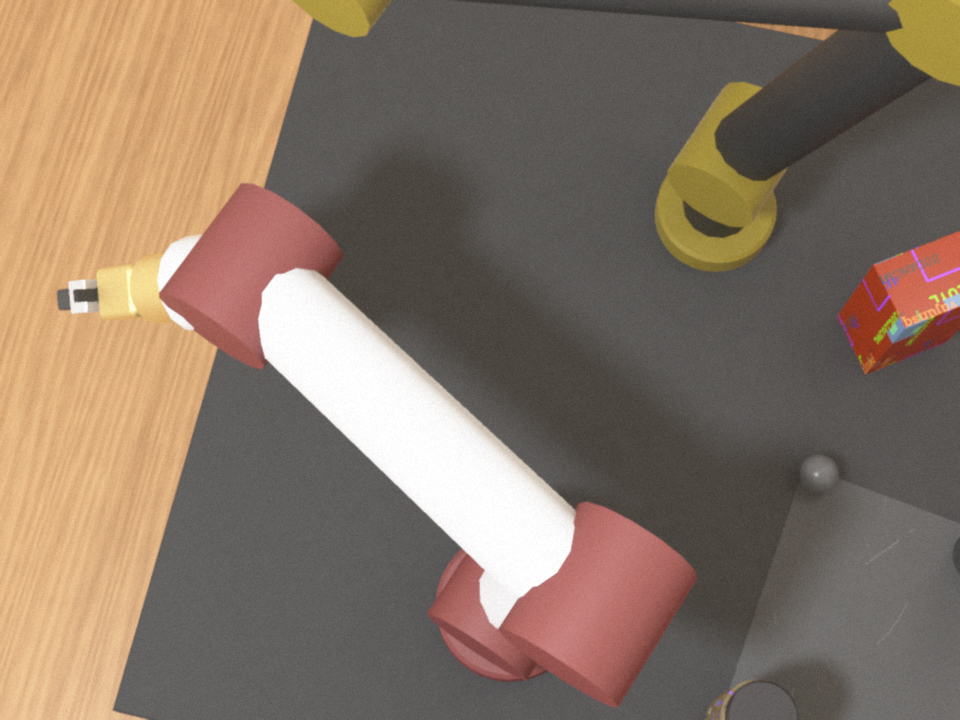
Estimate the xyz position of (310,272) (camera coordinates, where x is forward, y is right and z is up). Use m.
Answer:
(1.319, -0.140, 0.072)

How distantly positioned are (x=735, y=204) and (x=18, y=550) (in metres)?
1.319

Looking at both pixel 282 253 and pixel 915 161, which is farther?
pixel 915 161

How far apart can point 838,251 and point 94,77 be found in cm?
137.5

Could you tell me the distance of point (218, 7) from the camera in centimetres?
259.0

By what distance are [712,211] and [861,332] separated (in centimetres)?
20.3

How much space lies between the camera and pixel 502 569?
122.1 cm

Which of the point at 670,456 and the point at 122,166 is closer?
the point at 670,456

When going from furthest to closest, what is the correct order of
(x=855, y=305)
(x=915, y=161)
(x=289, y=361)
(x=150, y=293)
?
(x=915, y=161) > (x=855, y=305) > (x=150, y=293) > (x=289, y=361)

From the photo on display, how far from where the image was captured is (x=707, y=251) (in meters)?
1.624

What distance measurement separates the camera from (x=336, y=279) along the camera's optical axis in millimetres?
1651

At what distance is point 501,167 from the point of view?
66.42 inches

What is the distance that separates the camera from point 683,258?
1642 mm

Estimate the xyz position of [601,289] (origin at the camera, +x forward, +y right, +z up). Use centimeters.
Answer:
(164.9, 12.5, 7.3)

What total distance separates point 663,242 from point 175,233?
1059mm

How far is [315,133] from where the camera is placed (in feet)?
5.570

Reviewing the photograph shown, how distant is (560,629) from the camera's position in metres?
1.170

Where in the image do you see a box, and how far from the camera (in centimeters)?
(905, 304), 147.9 centimeters
